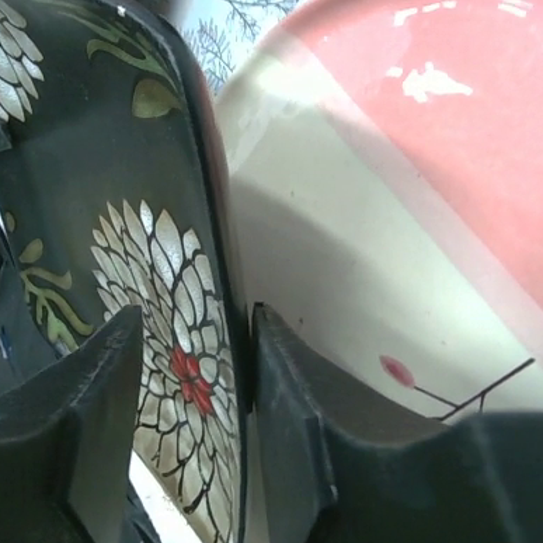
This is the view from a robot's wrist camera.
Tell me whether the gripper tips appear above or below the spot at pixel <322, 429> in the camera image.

above

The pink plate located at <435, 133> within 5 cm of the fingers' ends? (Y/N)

N

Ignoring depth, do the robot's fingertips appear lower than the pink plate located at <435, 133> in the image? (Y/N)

Y

